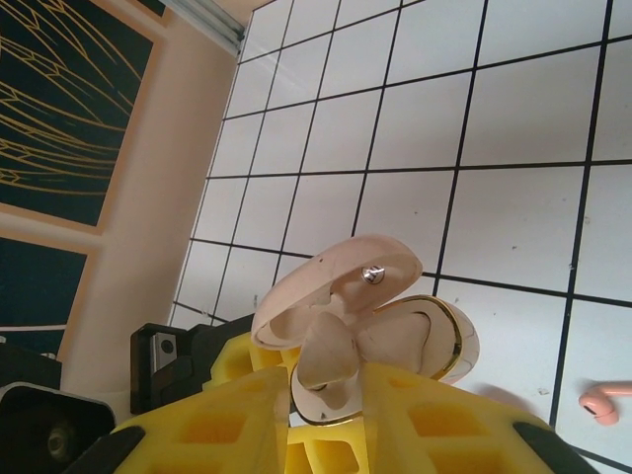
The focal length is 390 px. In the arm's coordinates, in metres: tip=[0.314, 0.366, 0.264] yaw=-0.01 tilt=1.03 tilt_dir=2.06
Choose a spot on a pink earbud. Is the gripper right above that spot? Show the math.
Pink earbud: pixel (595, 402)
Spot straight below the gripper: (340, 385)
Error right in the image ≈ 0.027 m
Error up in the image ≈ -0.007 m
Image right, in the arm's axes = (cos(yaw), sin(yaw)) = (cos(-0.01), sin(-0.01)) = (1.000, -0.010)
Image up, in the arm's axes = (-sin(yaw), cos(yaw)) = (0.010, 1.000)
Move = error right * image right + error up * image up = 0.027 * (1.000, -0.010) + (-0.007) * (0.010, 1.000) = (0.027, -0.007) m
Goal = tip + move = (0.314, 0.366) + (0.027, -0.007) = (0.341, 0.359) m
Distance to move = sqrt(0.027^2 + (-0.007)^2) = 0.028 m
Lined up (within 0.02 m)? 0.028 >= 0.02, so no
